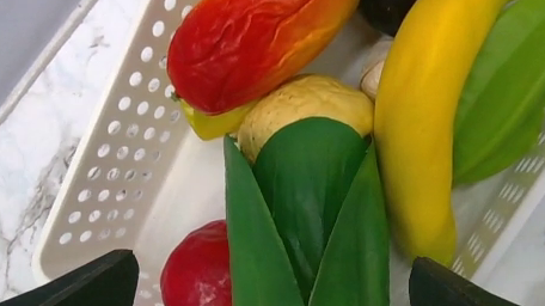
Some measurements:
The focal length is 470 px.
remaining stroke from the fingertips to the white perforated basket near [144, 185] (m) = 0.135
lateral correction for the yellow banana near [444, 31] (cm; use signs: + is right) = +7.1
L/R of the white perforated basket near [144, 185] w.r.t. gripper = left
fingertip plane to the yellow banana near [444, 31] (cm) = 10.1
